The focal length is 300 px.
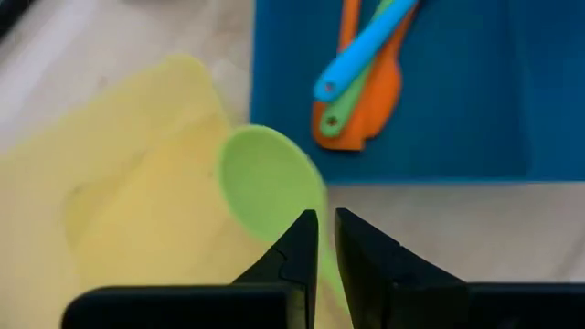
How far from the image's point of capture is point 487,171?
0.194m

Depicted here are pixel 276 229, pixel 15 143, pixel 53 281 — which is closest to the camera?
pixel 276 229

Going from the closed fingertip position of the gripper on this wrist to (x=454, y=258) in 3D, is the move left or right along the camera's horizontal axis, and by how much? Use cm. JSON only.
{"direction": "right", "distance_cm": 9.2}

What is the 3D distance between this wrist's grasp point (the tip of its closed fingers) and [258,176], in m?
0.037

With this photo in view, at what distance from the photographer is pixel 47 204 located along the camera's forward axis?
0.787 feet

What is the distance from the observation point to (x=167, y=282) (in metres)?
0.214

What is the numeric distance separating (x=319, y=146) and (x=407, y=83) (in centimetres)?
7.8

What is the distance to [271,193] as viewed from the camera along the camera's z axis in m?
0.132

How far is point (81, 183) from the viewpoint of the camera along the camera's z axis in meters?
0.239

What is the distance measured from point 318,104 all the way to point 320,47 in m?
0.053

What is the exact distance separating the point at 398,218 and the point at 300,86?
11.9cm

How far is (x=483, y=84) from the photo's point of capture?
204 mm

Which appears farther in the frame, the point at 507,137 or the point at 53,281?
the point at 53,281

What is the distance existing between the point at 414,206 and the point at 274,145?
11.8 cm

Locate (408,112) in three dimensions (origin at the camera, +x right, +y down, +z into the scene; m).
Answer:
(0.080, -0.038, 0.208)

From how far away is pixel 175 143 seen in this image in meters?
0.233

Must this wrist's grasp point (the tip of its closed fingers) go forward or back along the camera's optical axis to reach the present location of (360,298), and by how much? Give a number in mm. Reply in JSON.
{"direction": "back", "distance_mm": 33}

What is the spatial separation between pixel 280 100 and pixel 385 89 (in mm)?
77

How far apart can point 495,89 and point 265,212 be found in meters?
0.183

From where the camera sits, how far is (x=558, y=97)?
19.4cm

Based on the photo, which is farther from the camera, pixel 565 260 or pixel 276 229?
pixel 565 260

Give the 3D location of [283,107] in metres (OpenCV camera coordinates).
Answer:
(-0.008, -0.045, 0.223)

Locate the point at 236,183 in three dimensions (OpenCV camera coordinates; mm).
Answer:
(-26, 7, 131)

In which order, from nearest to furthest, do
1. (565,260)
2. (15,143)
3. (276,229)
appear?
(276,229) < (565,260) < (15,143)

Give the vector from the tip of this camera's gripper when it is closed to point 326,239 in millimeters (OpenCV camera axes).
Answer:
(11, 30, 89)

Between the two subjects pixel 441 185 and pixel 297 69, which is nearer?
pixel 441 185

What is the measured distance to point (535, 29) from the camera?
0.204 m
